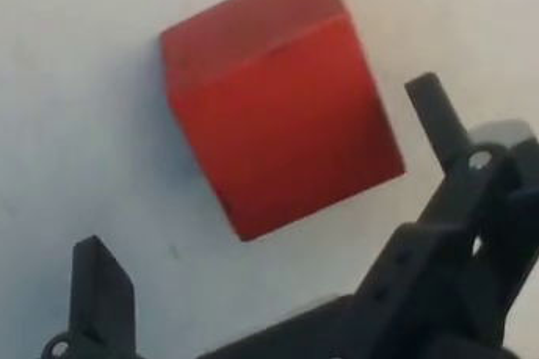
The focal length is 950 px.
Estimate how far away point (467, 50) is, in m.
0.286
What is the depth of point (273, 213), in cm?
25.9
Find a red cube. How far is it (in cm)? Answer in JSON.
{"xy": [274, 101], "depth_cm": 23.8}
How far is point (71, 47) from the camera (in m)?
0.284
